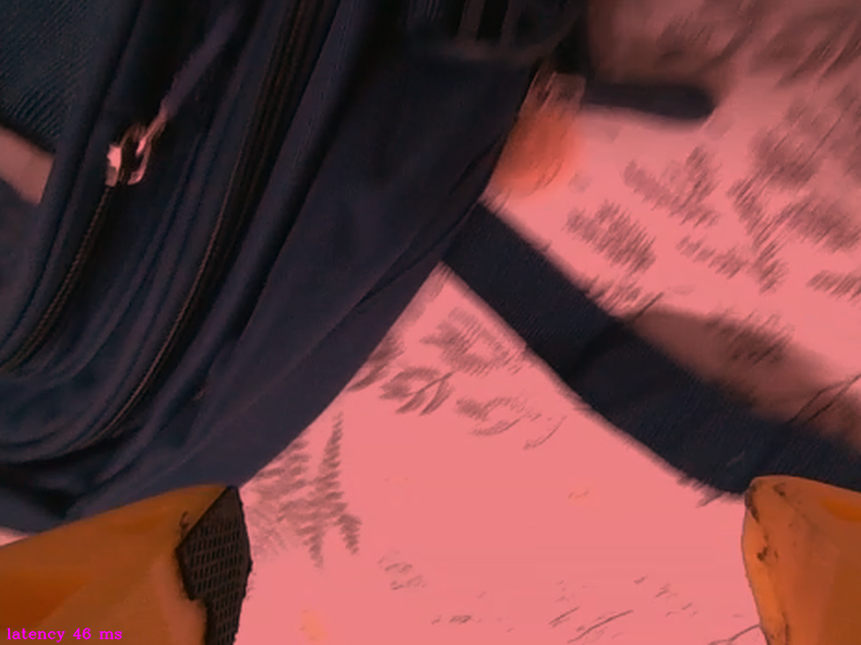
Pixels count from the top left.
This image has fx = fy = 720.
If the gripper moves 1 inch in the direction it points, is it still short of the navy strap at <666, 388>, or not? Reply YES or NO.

YES

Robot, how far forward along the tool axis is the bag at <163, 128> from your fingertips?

2.9 inches

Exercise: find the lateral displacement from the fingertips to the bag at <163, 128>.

2.6 inches to the left

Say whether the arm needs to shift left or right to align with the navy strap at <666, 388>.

right

